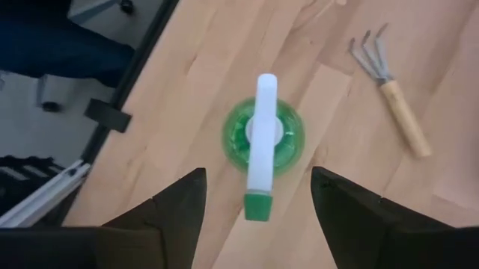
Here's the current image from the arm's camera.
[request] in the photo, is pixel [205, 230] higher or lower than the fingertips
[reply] lower
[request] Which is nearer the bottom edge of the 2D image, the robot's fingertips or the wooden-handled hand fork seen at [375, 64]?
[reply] the robot's fingertips
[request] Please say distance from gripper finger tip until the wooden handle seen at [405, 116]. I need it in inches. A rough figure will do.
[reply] 9
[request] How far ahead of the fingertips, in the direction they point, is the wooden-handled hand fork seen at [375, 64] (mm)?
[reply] 207
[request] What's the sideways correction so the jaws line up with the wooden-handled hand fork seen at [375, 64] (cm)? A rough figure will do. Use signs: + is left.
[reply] -16
